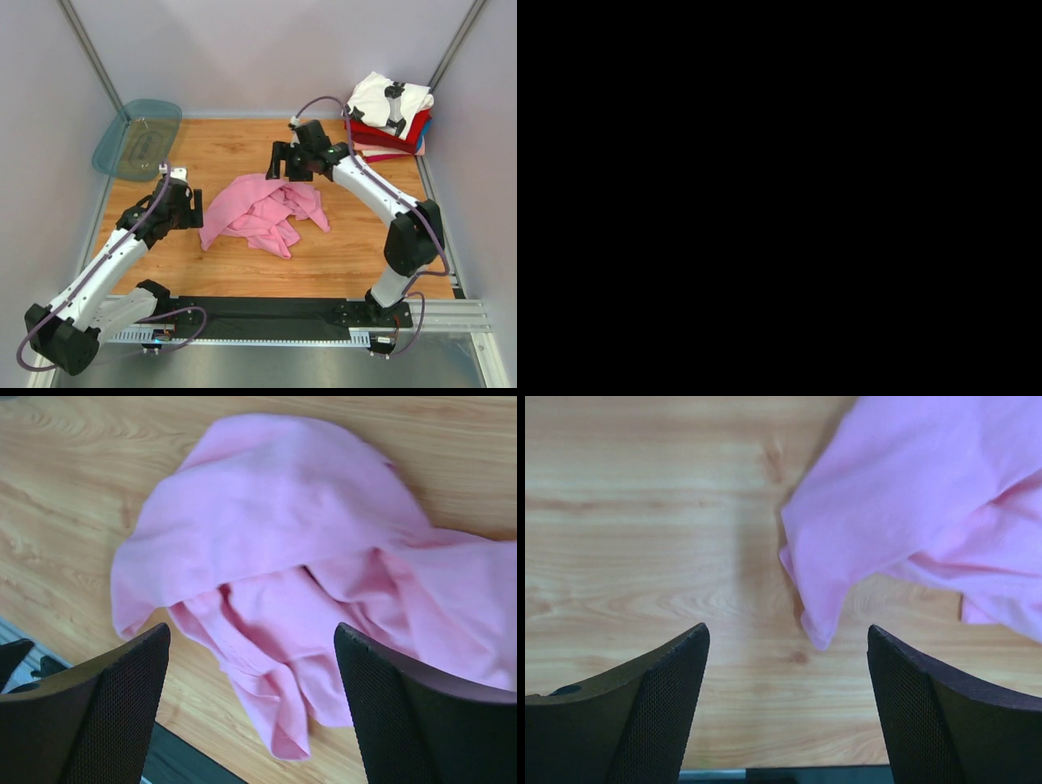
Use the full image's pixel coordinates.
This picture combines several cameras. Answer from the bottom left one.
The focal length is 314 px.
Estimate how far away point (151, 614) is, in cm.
40.0
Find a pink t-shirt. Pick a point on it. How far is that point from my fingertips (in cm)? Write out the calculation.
Where the fingertips would meet: pixel (252, 631), depth: about 14.9 cm
Pink t-shirt: pixel (274, 518), depth: about 23.0 cm
Forward = object depth - fingertip depth = 23.0 - 14.9 = 8.1 cm
Right of the fingertips: about 1.6 cm
Down from the fingertips: about -7.2 cm
Straight-line distance = sqrt(forward^2 + right^2 + down^2) = sqrt(8.1^2 + 1.6^2 + (-7.2)^2) = 11.0 cm
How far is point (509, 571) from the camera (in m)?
0.19
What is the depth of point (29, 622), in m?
0.56
